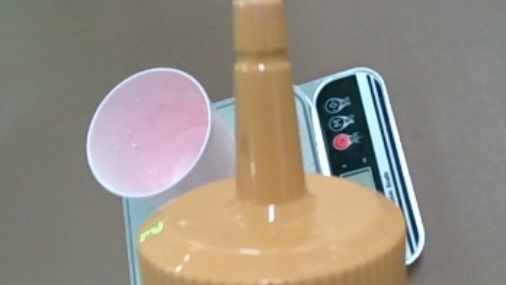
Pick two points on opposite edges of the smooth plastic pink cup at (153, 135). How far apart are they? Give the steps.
True size ≈ 7.4 cm
Opposite edges: (88, 163), (212, 112)
Size in pixels = √((212 - 88)² + (163 - 112)²) = 134 px
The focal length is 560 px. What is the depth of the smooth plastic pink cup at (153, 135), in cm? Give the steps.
Depth = focal length × true size / size in pixels = 560 × 7.4 / 134 = 30.9 cm
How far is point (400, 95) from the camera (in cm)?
41.1
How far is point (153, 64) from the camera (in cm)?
47.0
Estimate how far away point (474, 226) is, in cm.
37.6
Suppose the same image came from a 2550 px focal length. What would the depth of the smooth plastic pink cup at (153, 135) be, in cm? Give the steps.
Depth = focal length × true size / size in pixels = 2550 × 7.4 / 134 = 140.8 cm
